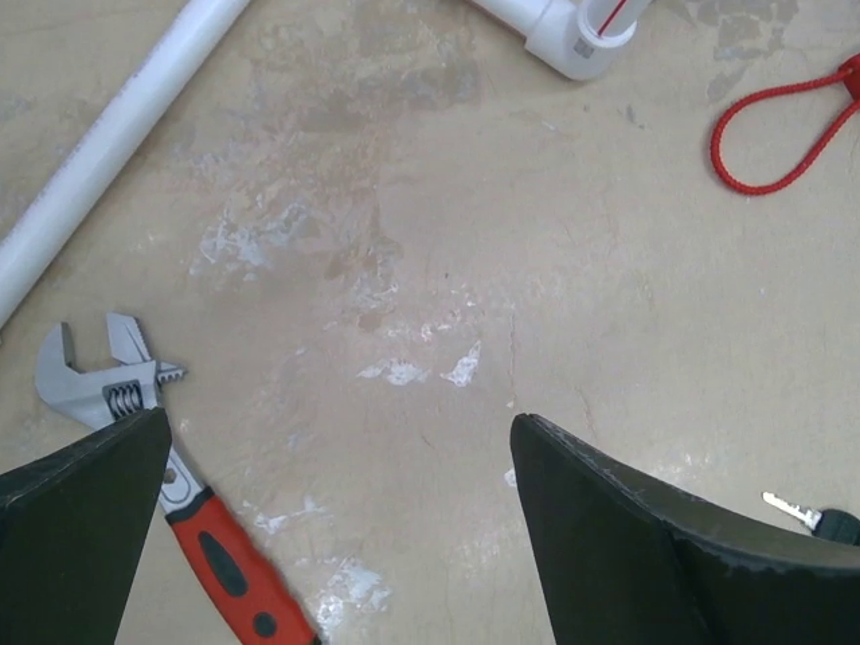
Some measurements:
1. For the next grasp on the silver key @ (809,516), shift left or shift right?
right
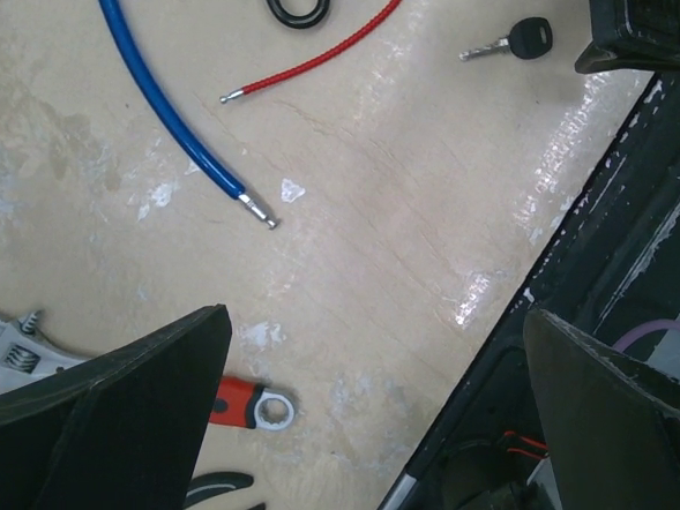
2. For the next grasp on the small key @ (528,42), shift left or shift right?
right
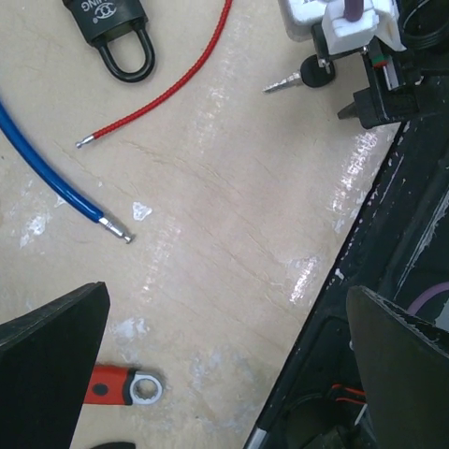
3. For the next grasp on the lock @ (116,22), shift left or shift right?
left
